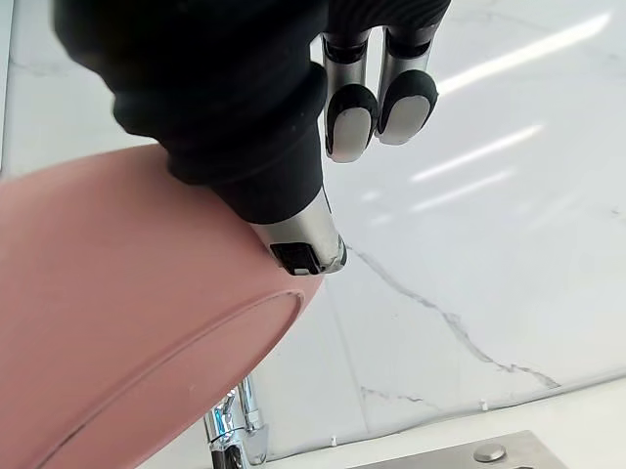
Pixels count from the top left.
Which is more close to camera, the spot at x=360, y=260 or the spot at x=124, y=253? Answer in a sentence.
The spot at x=124, y=253 is nearer the lens.
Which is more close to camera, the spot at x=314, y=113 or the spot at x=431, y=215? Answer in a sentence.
The spot at x=314, y=113 is nearer the lens.
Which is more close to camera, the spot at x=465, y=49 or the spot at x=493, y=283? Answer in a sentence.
The spot at x=493, y=283 is nearer the lens.
